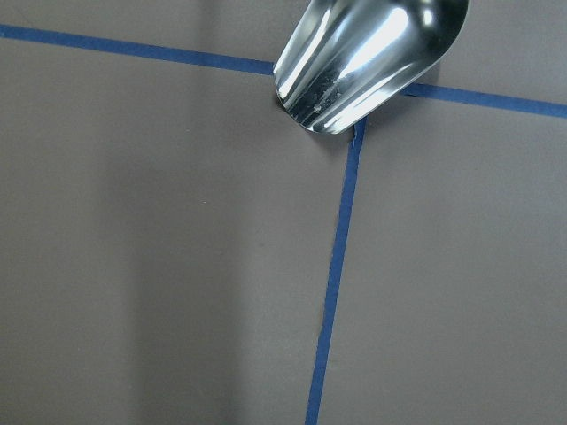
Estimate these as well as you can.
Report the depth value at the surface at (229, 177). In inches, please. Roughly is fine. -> That's 13in.
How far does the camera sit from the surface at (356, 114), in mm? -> Its depth is about 301mm.
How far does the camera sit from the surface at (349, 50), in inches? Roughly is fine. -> Its depth is about 12in.
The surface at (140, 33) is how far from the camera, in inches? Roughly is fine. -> Approximately 13in.
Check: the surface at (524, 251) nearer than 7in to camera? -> nope
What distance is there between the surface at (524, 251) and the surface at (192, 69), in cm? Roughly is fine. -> Roughly 30cm in a straight line.
